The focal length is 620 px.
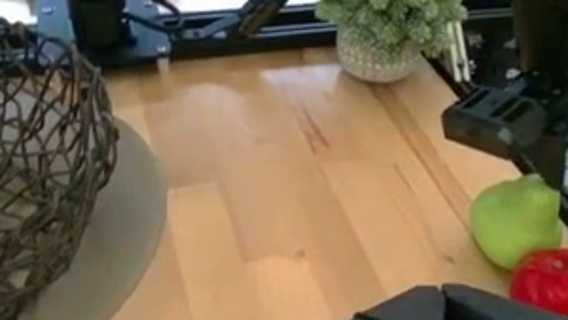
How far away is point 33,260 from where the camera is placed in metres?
0.407

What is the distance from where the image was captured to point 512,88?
38.6 centimetres

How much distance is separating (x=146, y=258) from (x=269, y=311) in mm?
109

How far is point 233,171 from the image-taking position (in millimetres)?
583

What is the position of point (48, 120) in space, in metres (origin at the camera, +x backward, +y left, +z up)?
(-0.595, 0.208, 0.034)

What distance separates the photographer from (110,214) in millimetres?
532

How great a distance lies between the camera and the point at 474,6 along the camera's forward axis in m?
0.823

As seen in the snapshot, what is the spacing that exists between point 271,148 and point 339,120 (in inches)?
3.43

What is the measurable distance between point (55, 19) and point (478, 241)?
51.8cm

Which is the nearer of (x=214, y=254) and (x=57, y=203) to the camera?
(x=57, y=203)

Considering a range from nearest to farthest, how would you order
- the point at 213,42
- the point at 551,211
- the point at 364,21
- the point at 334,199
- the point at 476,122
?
1. the point at 476,122
2. the point at 551,211
3. the point at 334,199
4. the point at 364,21
5. the point at 213,42

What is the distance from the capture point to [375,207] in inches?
21.43

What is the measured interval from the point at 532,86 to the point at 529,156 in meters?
0.050

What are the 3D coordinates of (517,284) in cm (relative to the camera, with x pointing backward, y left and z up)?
(-42.8, -17.2, -9.2)

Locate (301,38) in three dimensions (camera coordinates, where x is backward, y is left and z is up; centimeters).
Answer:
(-75.5, -2.4, 14.5)

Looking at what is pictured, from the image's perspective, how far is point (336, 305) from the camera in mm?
459

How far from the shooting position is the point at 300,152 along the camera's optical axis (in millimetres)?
605

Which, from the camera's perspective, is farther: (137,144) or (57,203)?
(137,144)

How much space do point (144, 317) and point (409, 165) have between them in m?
0.283

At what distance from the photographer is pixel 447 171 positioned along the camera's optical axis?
0.588 m

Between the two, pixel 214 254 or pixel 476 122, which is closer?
pixel 476 122

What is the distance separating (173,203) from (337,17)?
0.265 metres

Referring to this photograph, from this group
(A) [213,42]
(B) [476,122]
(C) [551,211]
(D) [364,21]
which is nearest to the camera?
(B) [476,122]
